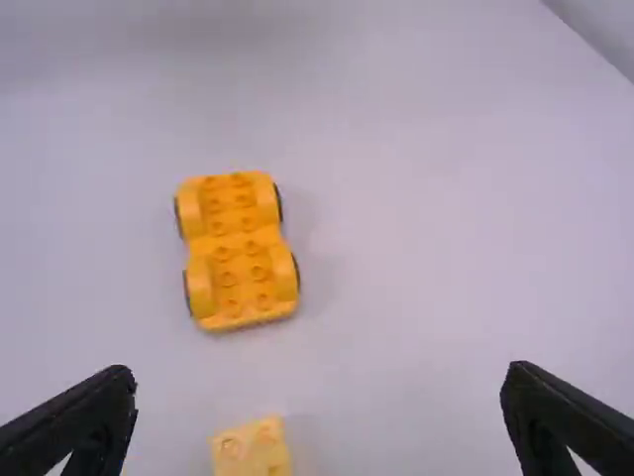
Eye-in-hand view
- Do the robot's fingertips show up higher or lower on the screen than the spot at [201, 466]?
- higher
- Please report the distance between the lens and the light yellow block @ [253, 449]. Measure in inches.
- about 6.6 inches
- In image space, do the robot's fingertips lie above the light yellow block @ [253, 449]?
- yes
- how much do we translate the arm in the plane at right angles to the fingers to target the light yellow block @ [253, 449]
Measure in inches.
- left 1.2 inches; down 3.2 inches
